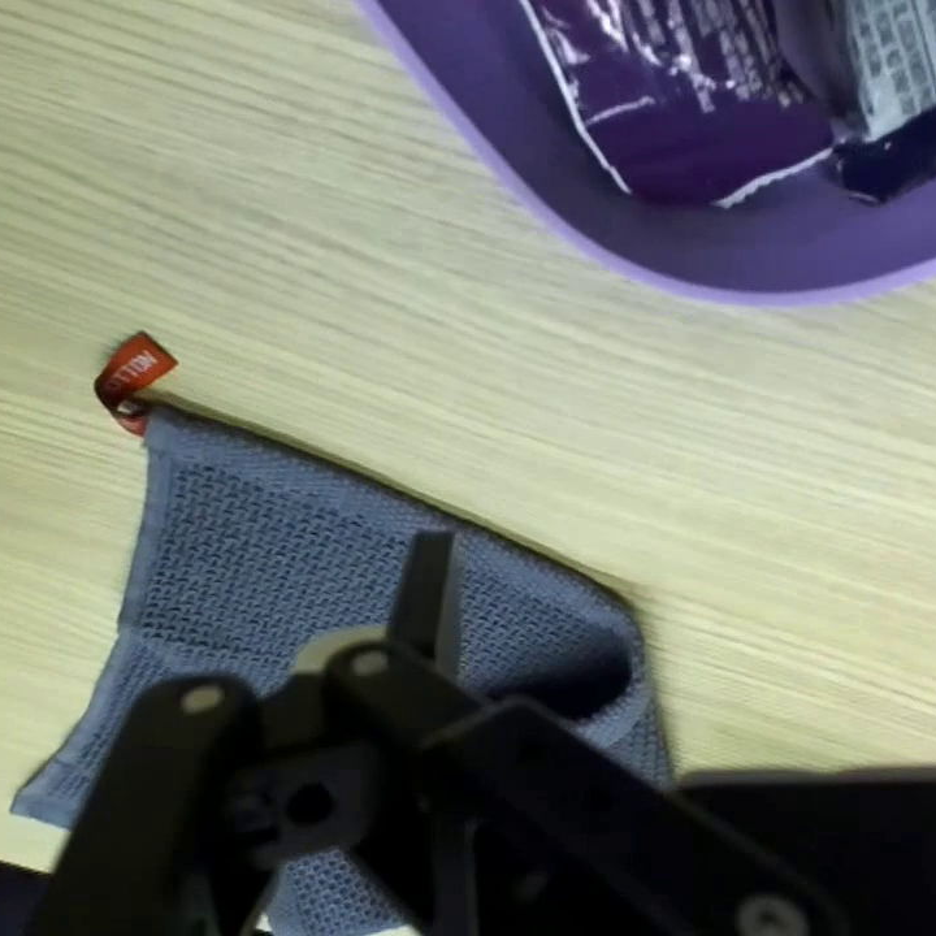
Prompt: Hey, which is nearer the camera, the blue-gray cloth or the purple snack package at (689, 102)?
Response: The purple snack package.

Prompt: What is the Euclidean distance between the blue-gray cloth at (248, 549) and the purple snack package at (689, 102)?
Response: 21.1 cm.

